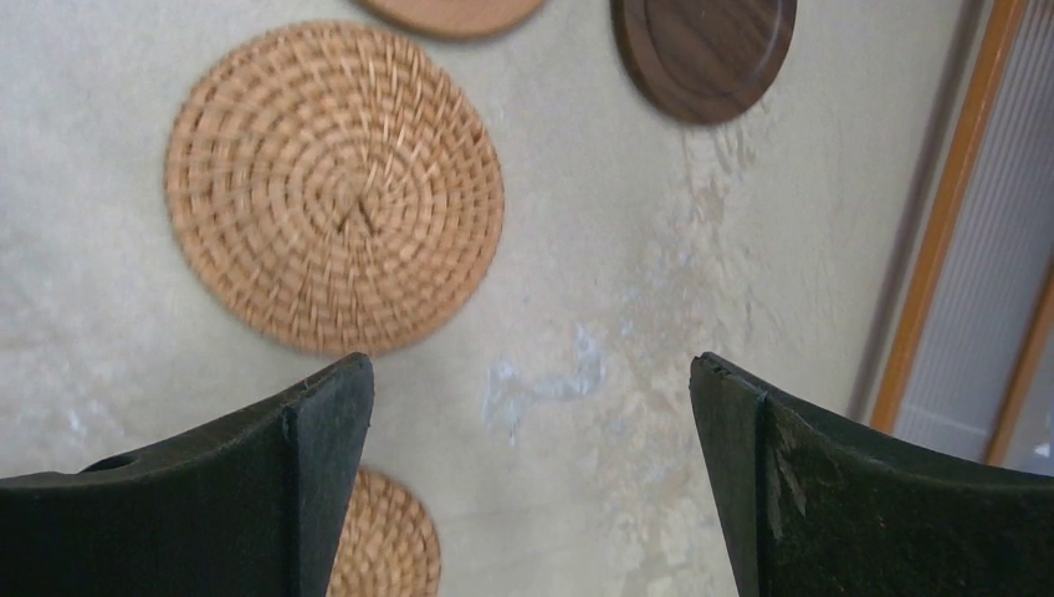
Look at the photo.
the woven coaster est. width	0.096 m
